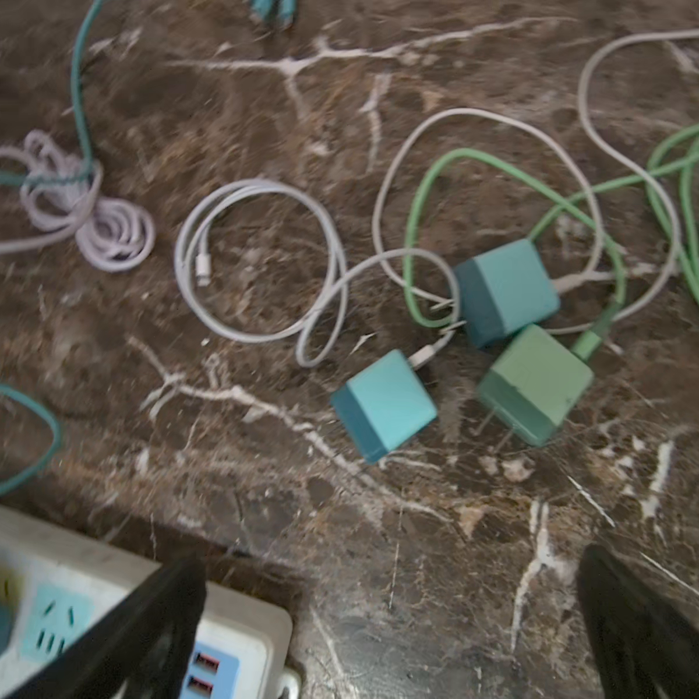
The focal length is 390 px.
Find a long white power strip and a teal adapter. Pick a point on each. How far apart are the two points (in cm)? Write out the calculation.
Long white power strip: at (43, 569), depth ~ 20.7 cm
Teal adapter: at (509, 297), depth ~ 19.8 cm
Gap across the image ~ 28.0 cm
Depth gap = 20.7 - 19.8 = 0.9 cm
Total distance = sqrt(gap across the image**2 + depth gap**2) = sqrt(28.0**2 + 0.9**2) = 28.0 cm
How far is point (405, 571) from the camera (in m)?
0.211
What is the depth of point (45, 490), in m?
0.246
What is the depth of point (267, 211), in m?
0.259
